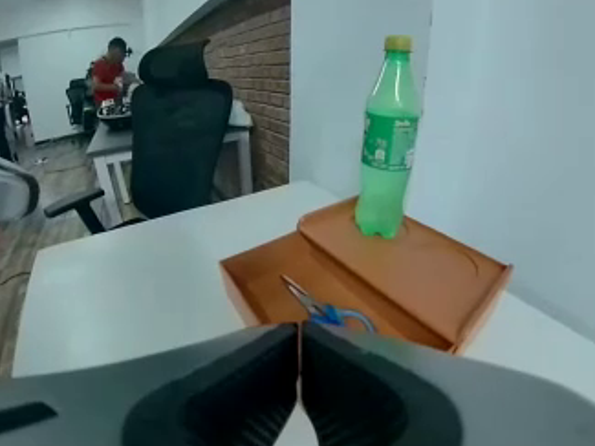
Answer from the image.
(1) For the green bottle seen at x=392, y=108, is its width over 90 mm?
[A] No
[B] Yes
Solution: A
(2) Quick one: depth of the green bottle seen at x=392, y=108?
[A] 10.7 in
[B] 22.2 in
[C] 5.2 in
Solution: A
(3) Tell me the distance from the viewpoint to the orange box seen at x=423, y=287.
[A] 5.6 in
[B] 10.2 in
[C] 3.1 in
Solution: B
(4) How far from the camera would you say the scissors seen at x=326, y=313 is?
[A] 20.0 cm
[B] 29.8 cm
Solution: B
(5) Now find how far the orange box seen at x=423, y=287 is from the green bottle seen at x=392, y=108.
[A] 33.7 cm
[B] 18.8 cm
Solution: B
